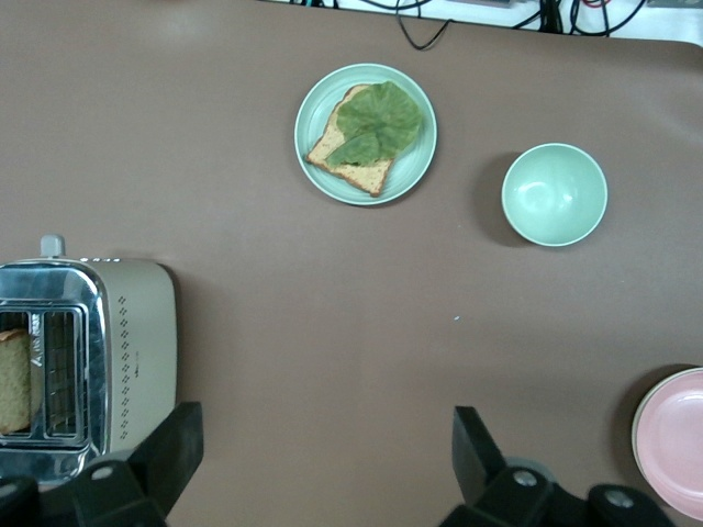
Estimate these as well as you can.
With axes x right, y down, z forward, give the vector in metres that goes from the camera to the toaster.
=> (-0.284, 0.052, 0.464)
